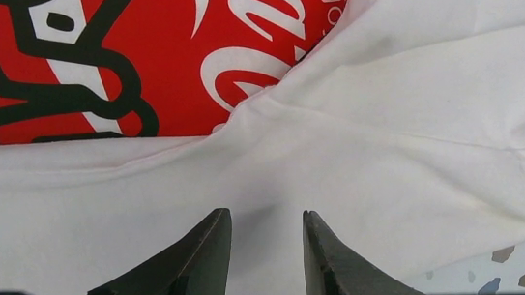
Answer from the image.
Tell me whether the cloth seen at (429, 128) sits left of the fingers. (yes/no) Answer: no
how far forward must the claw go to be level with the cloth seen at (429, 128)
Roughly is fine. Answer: Moving straight along its axis, the tool tip reaches the level of the cloth seen at (429, 128) after 0.05 m.
